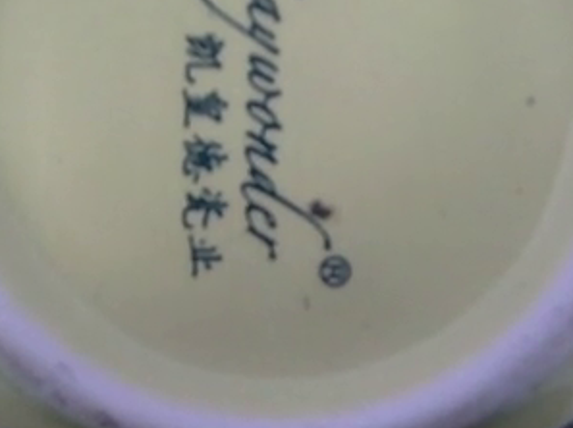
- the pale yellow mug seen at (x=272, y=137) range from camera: 7.3 cm.
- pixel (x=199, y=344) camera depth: 7.1 cm.
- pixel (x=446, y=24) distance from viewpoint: 7.4 cm.
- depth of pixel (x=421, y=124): 7.3 cm.
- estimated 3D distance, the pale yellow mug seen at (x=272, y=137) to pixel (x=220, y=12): 1.3 cm.
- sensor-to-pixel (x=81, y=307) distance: 7.1 cm.
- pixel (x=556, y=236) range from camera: 7.2 cm.
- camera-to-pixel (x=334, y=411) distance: 6.9 cm.
